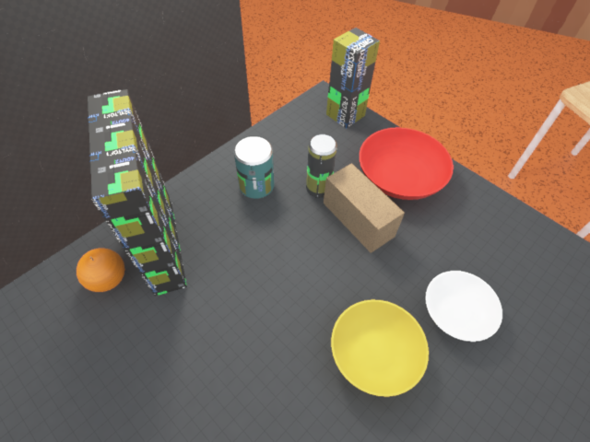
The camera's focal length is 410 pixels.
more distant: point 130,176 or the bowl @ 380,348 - The bowl @ 380,348
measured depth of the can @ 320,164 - 76 cm
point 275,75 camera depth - 226 cm
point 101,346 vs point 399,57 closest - Point 101,346
